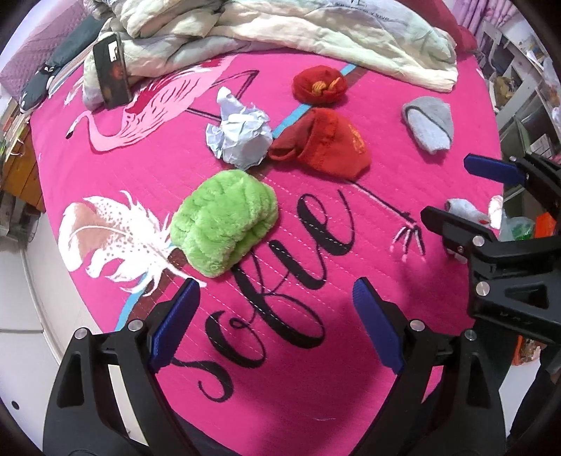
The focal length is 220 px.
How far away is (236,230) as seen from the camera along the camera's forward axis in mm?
157

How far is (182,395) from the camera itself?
0.159 metres

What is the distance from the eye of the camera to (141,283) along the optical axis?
19.3cm

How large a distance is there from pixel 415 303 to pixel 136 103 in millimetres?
504

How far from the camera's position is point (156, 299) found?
7.36 inches

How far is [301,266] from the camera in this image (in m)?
0.185

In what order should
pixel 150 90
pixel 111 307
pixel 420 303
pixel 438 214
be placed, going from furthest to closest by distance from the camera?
pixel 150 90, pixel 111 307, pixel 420 303, pixel 438 214

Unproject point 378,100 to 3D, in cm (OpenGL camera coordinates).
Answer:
(14.5, 17.0, -23.9)

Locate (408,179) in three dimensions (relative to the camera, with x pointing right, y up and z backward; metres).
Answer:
(0.147, 0.048, -0.202)

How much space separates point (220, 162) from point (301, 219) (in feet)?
0.354

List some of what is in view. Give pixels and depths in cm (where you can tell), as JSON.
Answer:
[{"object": "orange-red sock", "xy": [326, 143], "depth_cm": 18.2}, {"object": "grey sock", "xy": [428, 124], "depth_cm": 18.8}, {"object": "pink bedspread", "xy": [308, 379], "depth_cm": 15.5}, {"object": "crumpled paper ball", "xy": [242, 135], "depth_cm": 17.1}, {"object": "rolled red sock", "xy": [319, 85], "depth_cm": 20.7}, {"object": "rumpled quilt", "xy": [280, 32]}]

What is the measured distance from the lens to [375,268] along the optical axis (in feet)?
0.584

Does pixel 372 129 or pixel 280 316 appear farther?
pixel 372 129

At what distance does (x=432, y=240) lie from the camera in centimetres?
18.1

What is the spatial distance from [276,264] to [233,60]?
1.154 feet

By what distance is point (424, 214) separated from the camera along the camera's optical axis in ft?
0.369

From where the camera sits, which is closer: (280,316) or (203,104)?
(280,316)

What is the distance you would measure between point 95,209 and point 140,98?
222mm
